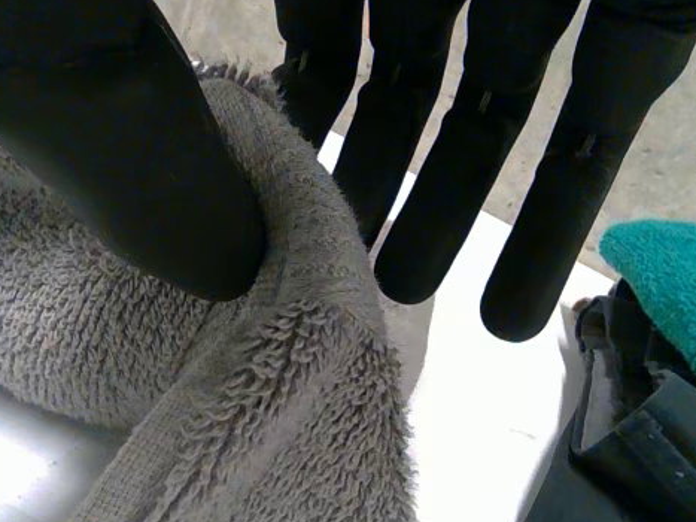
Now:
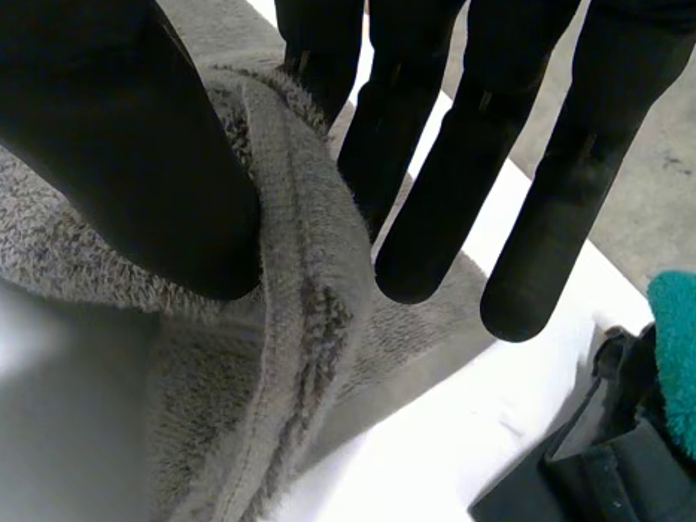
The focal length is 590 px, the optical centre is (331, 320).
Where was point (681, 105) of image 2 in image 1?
[561, 77]
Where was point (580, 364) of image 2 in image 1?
[563, 348]
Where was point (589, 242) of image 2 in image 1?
hidden
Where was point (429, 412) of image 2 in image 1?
[430, 442]
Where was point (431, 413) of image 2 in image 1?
[432, 443]
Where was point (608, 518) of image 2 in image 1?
[675, 493]
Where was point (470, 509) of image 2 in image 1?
out of view
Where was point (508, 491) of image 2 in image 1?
[550, 502]
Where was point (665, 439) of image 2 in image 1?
out of view
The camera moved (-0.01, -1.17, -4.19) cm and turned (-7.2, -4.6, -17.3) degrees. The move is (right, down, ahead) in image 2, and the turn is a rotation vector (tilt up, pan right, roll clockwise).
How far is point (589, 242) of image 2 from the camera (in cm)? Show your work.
Match in image 1: hidden, so can't triangulate
Depth ≈ 62.9 cm
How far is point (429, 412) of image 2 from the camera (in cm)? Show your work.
Match in image 1: (430, 442)
Lens distortion: small
Corrected for the turn = (430, 442) rotated by (7.2, 4.6, 17.3) degrees = (446, 399)
Disparity in x = 446 − 429 = 17 px
Pixels from centre = 446 − 331 = 115 px
Depth = (focal length × move right − pixels from centre × move ahead) / disparity = (590 × (-0.01) − 115 × (-4.19)) / 17 = (-5.9 − (-481.85)) / 17 = 475.95 / 17 = 28.0 cm
